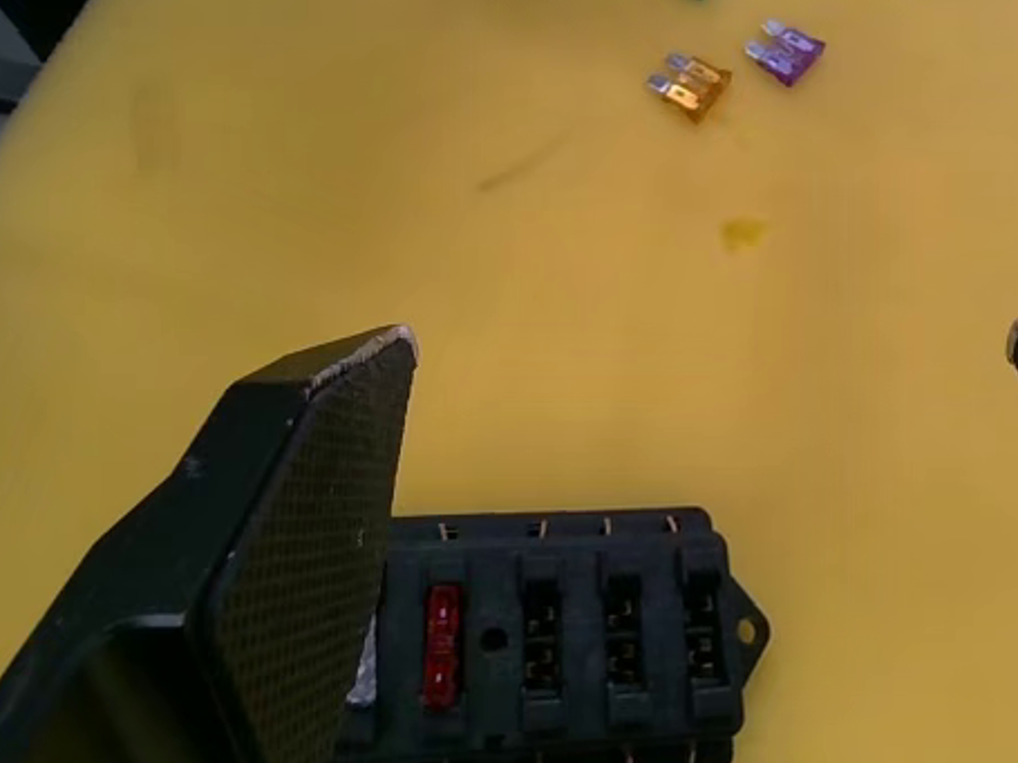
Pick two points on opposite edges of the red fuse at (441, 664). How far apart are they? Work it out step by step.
Physical span ≈ 2.0 cm
Edges: (440, 710), (444, 585)
Span in pixels = √((444 − 440)² + (710 − 585)²) = 125 px
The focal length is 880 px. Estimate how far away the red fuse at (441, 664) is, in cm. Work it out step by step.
Distance = focal length × physical span ÷ span in pixels = 880 × 2.0 ÷ 125 = 14.1 cm
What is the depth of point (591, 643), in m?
0.154
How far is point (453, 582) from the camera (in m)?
0.154
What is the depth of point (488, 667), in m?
0.150
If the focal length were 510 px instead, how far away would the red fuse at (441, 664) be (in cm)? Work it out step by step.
Distance = focal length × physical span ÷ span in pixels = 510 × 2.0 ÷ 125 = 8.2 cm
